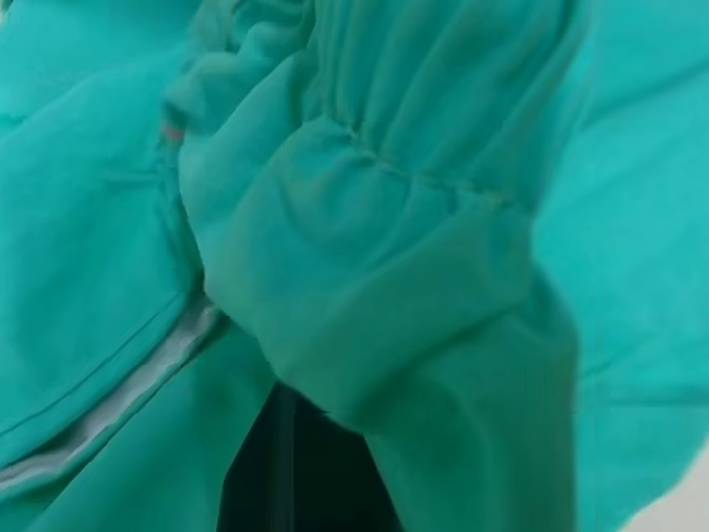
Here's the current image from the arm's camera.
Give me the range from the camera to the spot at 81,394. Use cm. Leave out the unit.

10.2

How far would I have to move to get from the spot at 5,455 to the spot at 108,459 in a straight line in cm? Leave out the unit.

2.5

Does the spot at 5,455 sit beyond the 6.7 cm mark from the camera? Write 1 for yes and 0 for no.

1

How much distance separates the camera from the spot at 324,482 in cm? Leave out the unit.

6.1

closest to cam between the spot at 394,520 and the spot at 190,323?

spot at 394,520

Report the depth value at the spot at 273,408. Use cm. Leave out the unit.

6.4

